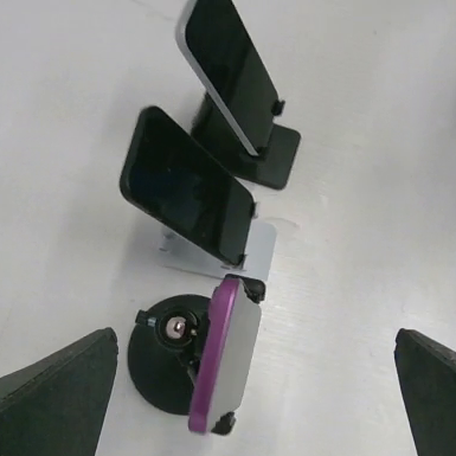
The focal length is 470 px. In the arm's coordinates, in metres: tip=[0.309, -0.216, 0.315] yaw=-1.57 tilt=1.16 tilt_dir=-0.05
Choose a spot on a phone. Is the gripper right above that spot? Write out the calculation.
Phone: at (172, 179)
Going straight down, the gripper lands at: (224, 390)
Error right in the image ~ -0.045 m
Error up in the image ~ 0.141 m
Image right, in the arm's axes = (cos(yaw), sin(yaw)) = (cos(-1.57), sin(-1.57)) = (0.001, -1.000)
Image up, in the arm's axes = (-sin(yaw), cos(yaw)) = (1.000, 0.001)
Move = error right * image right + error up * image up = -0.045 * (0.001, -1.000) + 0.141 * (1.000, 0.001) = (0.141, 0.045) m
Goal = tip + move = (0.309, -0.216) + (0.141, 0.045) = (0.450, -0.171) m
Length of the move = sqrt(0.141**2 + 0.045**2) = 0.148 m
Lined up (within 0.02 m)? 0.148 >= 0.02, so no
